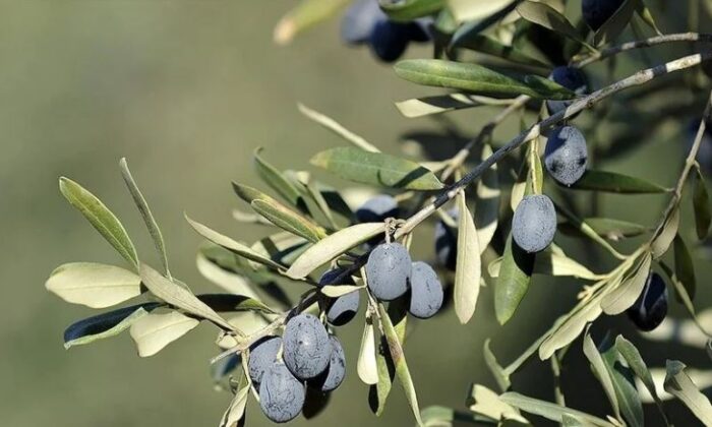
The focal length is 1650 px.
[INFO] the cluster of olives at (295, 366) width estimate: 2.8 cm
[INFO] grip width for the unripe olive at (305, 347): 1.3 cm
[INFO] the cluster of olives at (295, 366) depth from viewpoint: 46.1 cm
